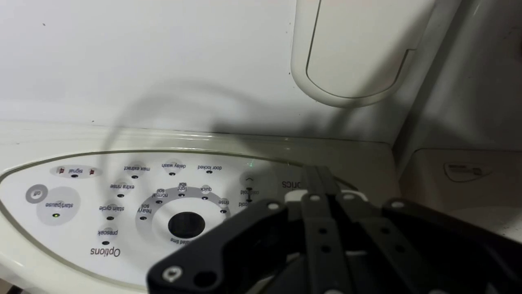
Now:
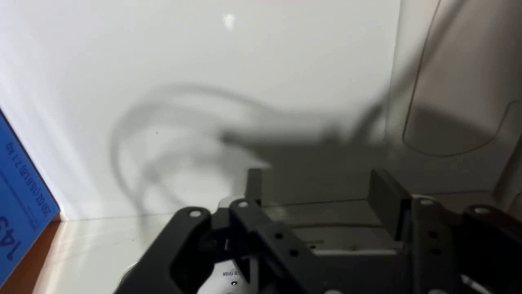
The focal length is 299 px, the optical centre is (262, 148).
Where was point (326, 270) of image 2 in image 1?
on the gripper
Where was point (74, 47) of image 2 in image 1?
out of view
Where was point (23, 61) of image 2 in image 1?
out of view
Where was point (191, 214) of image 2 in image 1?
on the gripper
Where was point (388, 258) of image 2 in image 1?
on the gripper
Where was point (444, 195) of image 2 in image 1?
[348, 142]
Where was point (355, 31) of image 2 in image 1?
out of view
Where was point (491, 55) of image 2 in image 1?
out of view
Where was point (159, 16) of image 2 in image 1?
out of view
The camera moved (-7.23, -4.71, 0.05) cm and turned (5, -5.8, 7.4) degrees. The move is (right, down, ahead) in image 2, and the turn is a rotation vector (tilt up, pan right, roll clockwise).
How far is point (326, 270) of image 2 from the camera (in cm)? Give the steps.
In image 1: it moves with the camera, so can't triangulate
Depth: about 7.7 cm
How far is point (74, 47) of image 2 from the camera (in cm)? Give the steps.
In image 1: out of view, so can't triangulate
Depth: about 24.1 cm
